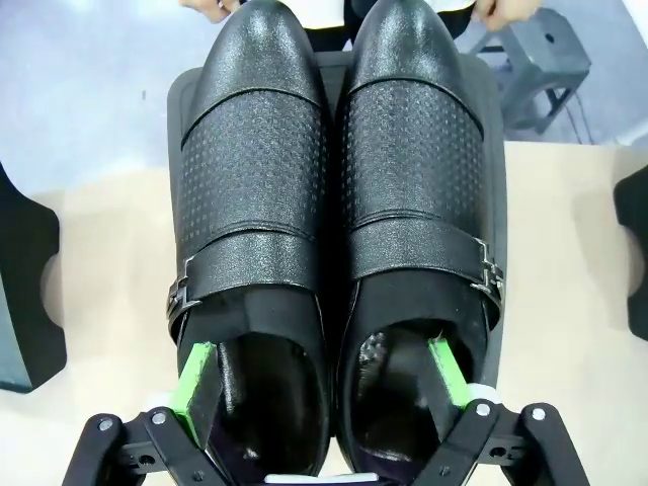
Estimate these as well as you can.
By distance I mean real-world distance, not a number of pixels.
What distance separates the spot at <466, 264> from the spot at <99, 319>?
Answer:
0.330 m
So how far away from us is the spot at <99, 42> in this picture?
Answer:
1.155 m
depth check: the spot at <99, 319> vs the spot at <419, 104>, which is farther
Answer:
The spot at <99, 319>
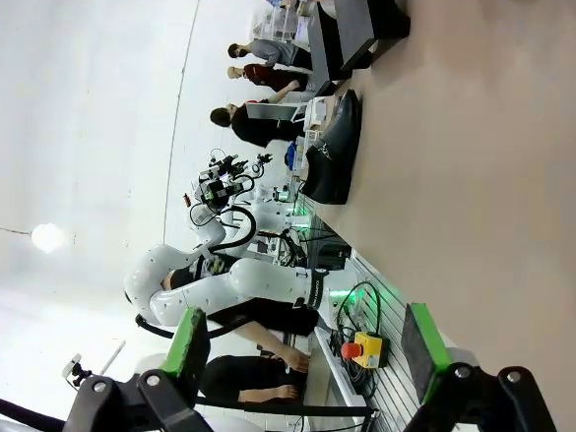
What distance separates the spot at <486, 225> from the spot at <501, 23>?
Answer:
0.199 m
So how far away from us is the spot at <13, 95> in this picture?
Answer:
3.821 m
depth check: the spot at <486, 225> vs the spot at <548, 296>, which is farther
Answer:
The spot at <486, 225>
